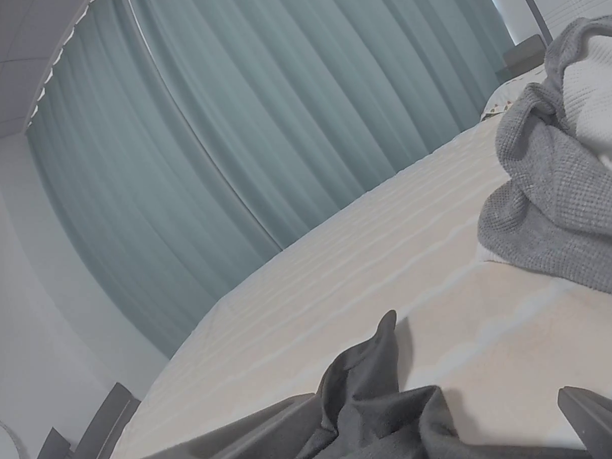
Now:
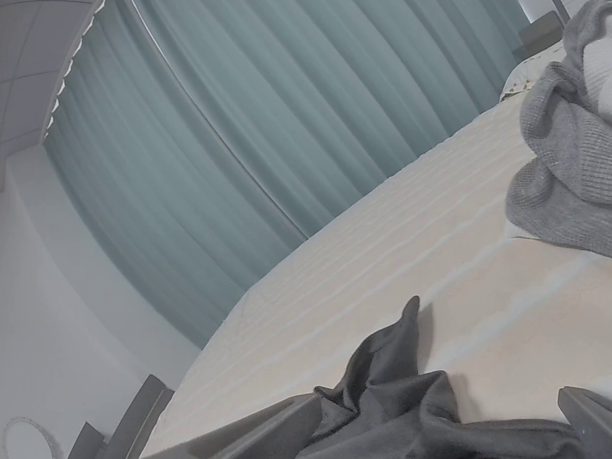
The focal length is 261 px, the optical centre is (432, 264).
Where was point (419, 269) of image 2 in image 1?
[388, 290]
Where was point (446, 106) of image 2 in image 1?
[429, 124]
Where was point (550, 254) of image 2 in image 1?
[522, 280]
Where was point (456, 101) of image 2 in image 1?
[438, 119]
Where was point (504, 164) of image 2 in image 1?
[480, 185]
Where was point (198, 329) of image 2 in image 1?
[167, 338]
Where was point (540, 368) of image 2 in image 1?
[507, 403]
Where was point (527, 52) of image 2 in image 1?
[510, 74]
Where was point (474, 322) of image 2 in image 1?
[441, 350]
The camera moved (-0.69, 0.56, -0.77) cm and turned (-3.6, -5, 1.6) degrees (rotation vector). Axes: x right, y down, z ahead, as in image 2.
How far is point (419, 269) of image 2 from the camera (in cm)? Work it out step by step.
In image 1: (388, 290)
Lens distortion: small
Corrected for the turn = (388, 290) rotated by (3.6, 5, -1.6) degrees = (412, 274)
Disparity in x = 412 - 419 = -7 px, too small to triangulate
Depth by eye ≈ 28.1 cm
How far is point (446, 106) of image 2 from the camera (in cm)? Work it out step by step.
In image 1: (429, 124)
Lens distortion: too large to triangulate
Depth by eye ≈ 121.0 cm
